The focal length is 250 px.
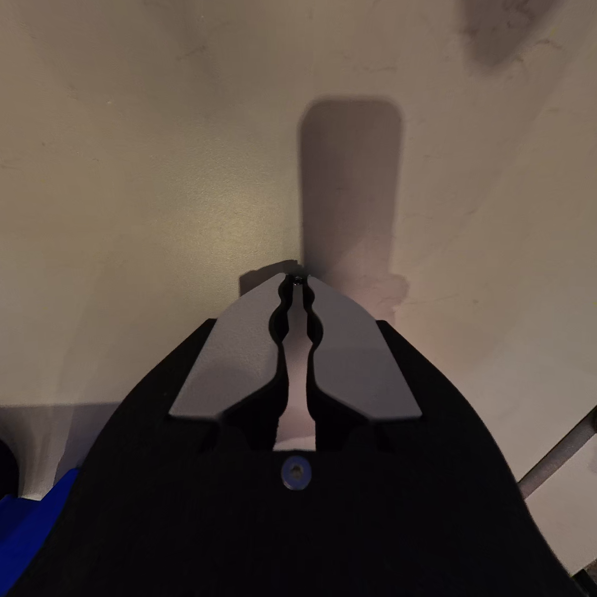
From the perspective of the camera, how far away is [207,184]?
0.12 metres

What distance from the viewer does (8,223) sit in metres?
0.12

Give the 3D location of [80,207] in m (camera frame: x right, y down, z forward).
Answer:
(-0.108, -0.045, 0.124)

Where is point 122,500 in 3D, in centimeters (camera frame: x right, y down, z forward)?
(-3.1, 3.6, 4.5)

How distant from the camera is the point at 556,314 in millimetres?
162

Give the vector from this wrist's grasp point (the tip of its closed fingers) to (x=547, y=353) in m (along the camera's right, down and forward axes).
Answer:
(0.172, 0.048, 0.030)

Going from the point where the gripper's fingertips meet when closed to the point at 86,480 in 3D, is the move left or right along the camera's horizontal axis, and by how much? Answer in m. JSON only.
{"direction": "left", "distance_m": 0.042}

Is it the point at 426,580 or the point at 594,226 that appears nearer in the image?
the point at 426,580

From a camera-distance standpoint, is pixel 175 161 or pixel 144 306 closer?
pixel 175 161

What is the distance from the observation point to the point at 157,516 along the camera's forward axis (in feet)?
0.14

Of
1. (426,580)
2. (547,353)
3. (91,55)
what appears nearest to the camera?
(426,580)

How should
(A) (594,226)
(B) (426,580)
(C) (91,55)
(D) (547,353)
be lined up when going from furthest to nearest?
(D) (547,353), (A) (594,226), (C) (91,55), (B) (426,580)

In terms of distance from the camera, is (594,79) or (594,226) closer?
(594,79)

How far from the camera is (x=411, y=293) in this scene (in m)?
0.15

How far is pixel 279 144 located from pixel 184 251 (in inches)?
2.86

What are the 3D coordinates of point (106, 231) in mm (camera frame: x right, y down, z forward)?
(-99, -34, 129)

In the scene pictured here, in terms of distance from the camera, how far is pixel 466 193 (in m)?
0.13

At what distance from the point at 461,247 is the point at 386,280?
0.04 meters

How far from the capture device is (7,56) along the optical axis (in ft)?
0.34

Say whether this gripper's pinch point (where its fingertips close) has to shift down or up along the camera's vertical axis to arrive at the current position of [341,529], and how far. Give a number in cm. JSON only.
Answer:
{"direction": "down", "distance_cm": 4.9}

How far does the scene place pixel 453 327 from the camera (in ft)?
0.53

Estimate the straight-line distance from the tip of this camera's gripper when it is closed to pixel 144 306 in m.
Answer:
0.09

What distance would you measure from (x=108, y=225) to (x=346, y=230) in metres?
0.12

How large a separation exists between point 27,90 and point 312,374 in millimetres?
166

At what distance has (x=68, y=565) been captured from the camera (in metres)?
0.04

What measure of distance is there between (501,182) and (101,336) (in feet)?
0.79

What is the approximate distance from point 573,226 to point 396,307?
0.10 meters
